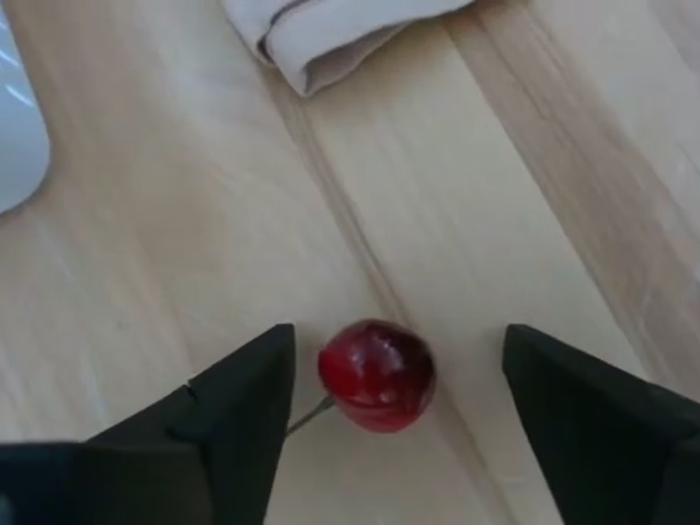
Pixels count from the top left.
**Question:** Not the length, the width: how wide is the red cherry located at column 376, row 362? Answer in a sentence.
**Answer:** The span of the red cherry located at column 376, row 362 from edge to edge is 0.9 inches.

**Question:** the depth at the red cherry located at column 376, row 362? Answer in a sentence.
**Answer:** The camera depth at the red cherry located at column 376, row 362 is 3.8 inches.

